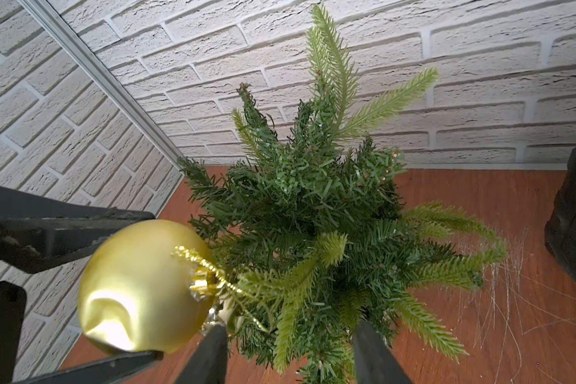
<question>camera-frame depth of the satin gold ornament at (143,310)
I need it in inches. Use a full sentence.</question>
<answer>The camera is separated from the satin gold ornament at (143,310) by 4.2 inches.</answer>
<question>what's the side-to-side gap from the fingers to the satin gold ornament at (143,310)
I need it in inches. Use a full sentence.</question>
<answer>The lateral shift required before the jaws line up with the satin gold ornament at (143,310) is 2.2 inches left.</answer>
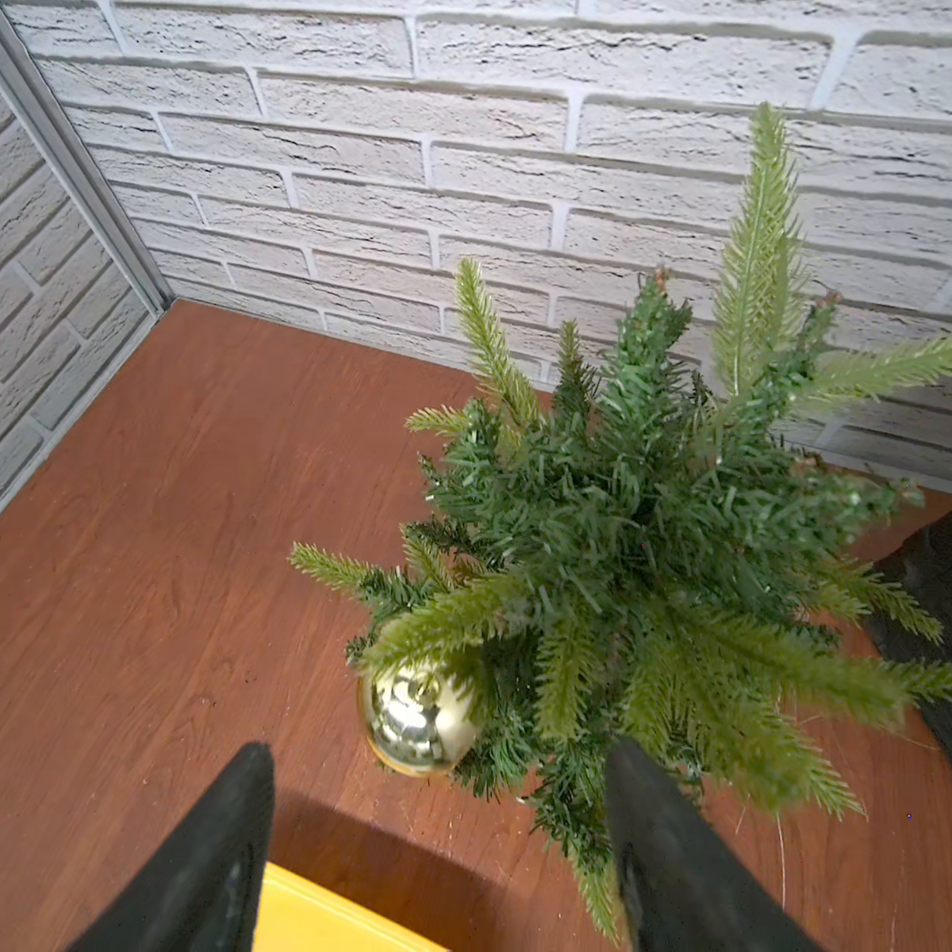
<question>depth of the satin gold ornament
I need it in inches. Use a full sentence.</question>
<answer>The camera is separated from the satin gold ornament by 8.6 inches.</answer>
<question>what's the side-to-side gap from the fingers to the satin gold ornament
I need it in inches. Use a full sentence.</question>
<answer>The lateral shift required before the jaws line up with the satin gold ornament is 0.4 inches left.</answer>
